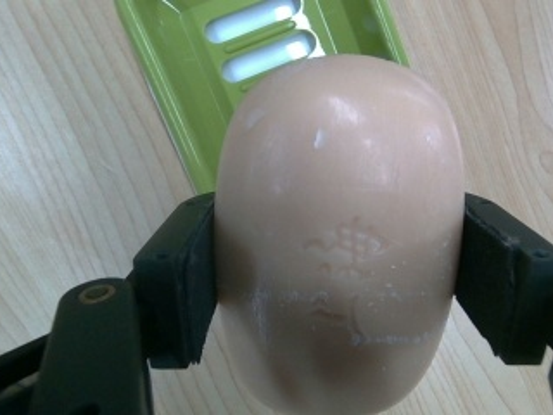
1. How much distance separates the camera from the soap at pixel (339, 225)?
7.4 centimetres
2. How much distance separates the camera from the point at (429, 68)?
17.2 centimetres
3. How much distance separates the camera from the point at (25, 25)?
17.2 centimetres
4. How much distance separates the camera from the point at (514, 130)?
17.5 centimetres
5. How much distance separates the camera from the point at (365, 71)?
7.6 centimetres
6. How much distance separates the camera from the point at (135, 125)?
17.5 centimetres
